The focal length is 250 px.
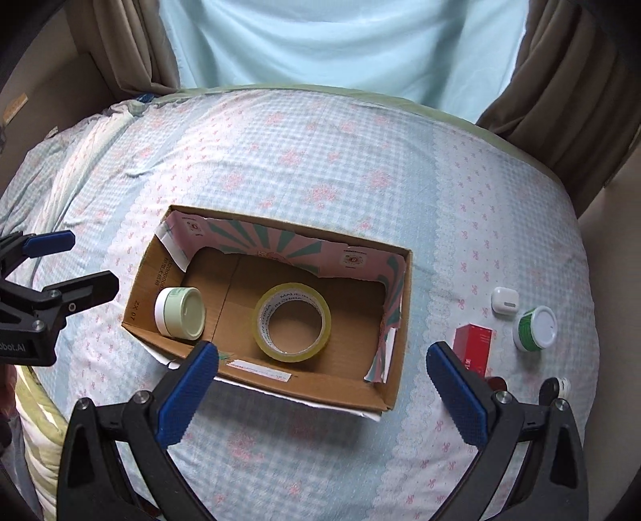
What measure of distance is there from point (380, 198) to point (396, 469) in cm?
41.6

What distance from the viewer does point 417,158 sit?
1.409 feet

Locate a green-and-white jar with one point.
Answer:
[535,329]

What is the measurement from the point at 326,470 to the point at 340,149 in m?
0.535

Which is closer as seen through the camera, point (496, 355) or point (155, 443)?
point (155, 443)

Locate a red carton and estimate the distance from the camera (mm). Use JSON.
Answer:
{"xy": [473, 345], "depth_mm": 269}

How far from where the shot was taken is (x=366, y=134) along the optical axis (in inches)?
17.88

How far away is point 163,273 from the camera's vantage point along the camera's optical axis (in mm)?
287

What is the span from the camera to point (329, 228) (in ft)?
1.212

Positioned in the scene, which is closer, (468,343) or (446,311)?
(468,343)

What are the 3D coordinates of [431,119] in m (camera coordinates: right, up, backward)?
(0.274, 0.387, -0.477)

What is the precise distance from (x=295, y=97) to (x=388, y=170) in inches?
13.35

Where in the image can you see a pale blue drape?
(341, 44)

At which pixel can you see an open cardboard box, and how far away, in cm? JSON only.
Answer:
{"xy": [354, 390], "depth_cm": 23.4}

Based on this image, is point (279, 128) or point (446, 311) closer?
point (446, 311)

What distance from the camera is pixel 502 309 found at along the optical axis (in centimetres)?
30.7

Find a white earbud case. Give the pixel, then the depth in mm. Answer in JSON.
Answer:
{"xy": [505, 303], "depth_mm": 307}

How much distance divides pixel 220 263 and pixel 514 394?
20.16 inches

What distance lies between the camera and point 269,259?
13.77 inches

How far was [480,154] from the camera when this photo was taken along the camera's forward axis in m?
0.440

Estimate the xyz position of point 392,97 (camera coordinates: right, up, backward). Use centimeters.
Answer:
(19.4, 48.8, -52.8)

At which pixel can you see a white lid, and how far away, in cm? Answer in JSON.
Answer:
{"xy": [161, 312], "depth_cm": 25.5}

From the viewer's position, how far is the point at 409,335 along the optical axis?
31.6 centimetres
